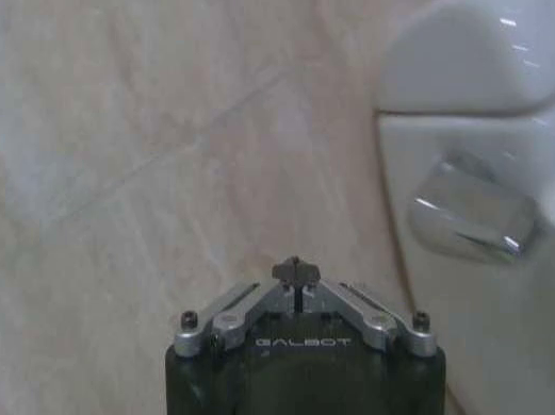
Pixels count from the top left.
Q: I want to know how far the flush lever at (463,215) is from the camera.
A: The camera is 8.0 in from the flush lever at (463,215).
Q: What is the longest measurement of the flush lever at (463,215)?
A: Roughly 2.8 in at its longest.
